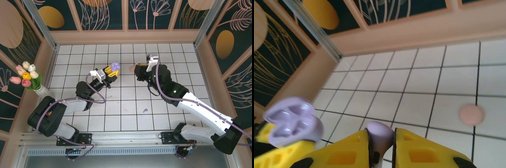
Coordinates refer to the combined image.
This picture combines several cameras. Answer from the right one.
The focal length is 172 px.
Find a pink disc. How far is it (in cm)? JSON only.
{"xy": [471, 114], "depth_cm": 37.0}
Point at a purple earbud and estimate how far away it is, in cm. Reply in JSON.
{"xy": [379, 131], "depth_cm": 8.8}
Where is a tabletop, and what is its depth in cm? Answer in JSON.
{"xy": [457, 75], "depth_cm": 47.8}
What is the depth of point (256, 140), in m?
0.179
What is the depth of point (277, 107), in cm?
15.9
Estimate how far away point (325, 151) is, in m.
0.068
